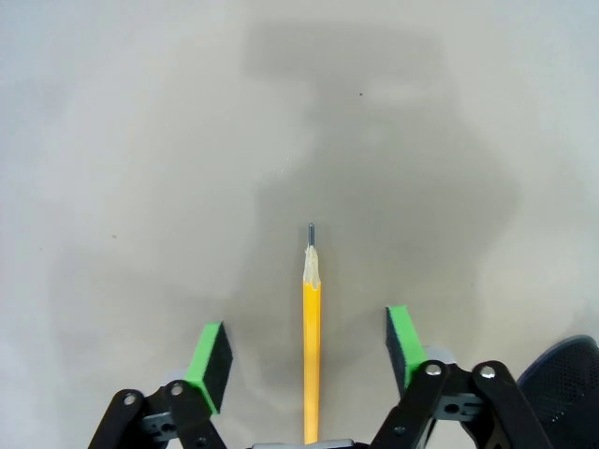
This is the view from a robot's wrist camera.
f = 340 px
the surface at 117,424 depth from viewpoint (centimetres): 8.0
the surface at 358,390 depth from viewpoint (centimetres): 16.6
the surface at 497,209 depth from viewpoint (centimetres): 13.2
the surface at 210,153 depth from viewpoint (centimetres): 13.0
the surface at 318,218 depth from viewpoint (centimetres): 13.7
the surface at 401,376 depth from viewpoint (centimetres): 11.0
